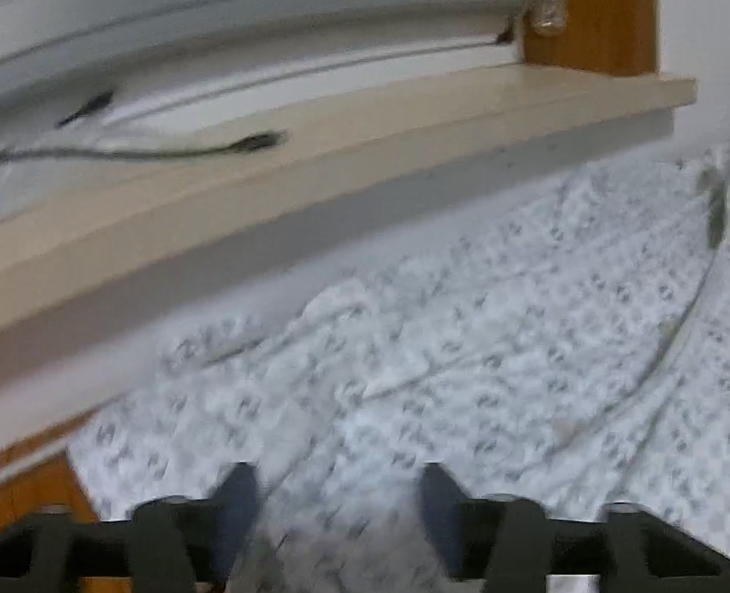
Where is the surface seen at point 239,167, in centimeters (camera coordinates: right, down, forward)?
(-6.1, -6.5, 26.8)

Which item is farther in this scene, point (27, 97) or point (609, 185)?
point (609, 185)

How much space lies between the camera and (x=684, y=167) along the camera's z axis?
493 millimetres

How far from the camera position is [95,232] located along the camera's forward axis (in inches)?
8.85

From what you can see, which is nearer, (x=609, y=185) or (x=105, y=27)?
(x=105, y=27)

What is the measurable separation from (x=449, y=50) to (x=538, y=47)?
0.323 ft

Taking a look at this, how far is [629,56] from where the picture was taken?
43.5 centimetres

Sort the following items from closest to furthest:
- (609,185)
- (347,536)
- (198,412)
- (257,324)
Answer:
(347,536)
(198,412)
(257,324)
(609,185)

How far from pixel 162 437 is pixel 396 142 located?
0.194 metres

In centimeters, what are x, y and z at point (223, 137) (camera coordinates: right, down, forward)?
(-8.3, -9.6, 31.7)

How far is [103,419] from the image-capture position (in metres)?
0.242

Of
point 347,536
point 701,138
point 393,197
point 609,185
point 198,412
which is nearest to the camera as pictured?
point 347,536

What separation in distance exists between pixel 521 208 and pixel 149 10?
306 millimetres

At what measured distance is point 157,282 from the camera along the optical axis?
0.967 feet

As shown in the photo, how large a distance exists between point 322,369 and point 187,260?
101 millimetres

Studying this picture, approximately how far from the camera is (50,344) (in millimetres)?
269

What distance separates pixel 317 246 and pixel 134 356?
0.424 feet

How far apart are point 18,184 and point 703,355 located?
1.273 ft

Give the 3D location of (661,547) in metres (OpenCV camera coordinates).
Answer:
(0.051, 0.041, 0.078)

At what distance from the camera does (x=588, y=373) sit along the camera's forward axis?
0.263 m

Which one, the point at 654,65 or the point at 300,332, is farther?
the point at 654,65

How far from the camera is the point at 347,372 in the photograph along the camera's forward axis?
0.885ft

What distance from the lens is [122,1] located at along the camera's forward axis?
28.5 centimetres
